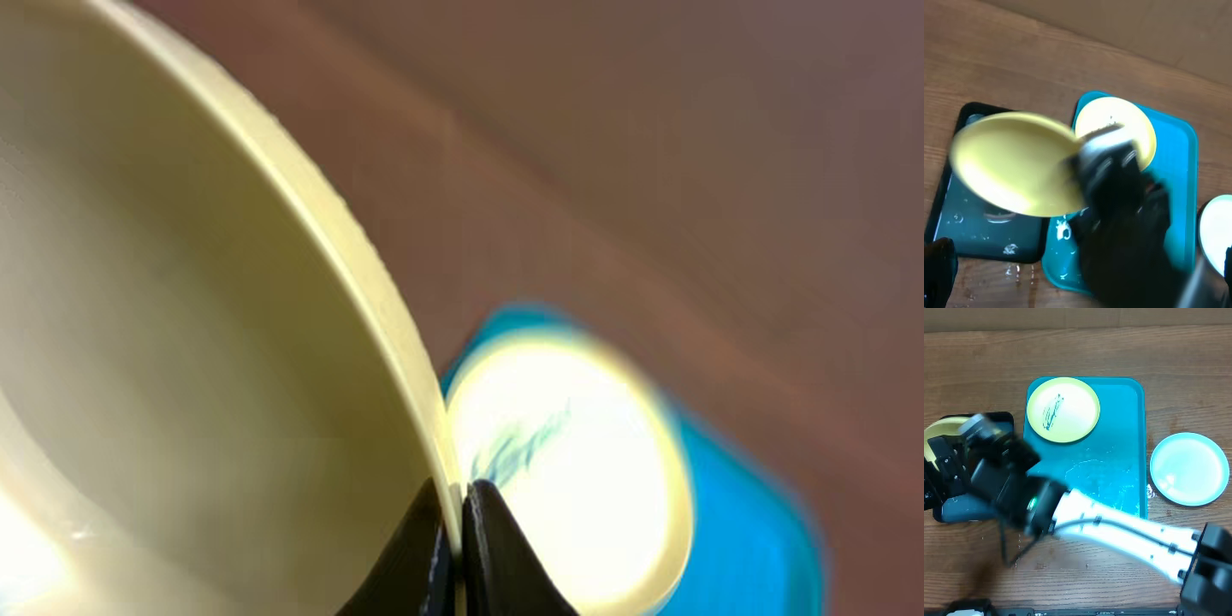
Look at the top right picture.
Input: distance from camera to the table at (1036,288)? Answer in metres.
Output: 0.474 m.
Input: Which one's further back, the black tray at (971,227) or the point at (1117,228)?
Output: The black tray at (971,227).
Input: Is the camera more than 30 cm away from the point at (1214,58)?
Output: Yes.
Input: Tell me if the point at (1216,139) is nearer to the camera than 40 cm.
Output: No.
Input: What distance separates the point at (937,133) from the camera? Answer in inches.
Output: 20.7 in.
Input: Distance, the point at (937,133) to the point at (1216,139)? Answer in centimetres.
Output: 63.9 cm.
